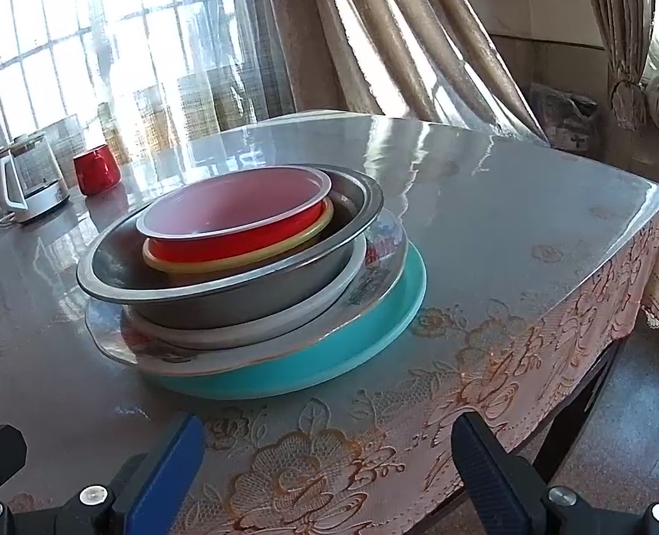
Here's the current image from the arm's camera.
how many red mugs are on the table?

There is one red mug on the table.

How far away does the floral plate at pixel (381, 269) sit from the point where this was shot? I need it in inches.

It's about 8.1 in away.

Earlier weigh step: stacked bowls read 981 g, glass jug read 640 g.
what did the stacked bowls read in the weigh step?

The stacked bowls read 981 g.

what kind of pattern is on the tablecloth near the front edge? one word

Floral

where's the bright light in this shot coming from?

It's daylight coming through the window at the upper left.

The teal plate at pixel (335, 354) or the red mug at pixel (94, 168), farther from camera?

I'd go with the red mug.

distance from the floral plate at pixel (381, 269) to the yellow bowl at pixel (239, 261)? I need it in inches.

Somewhere around 2.9 in.

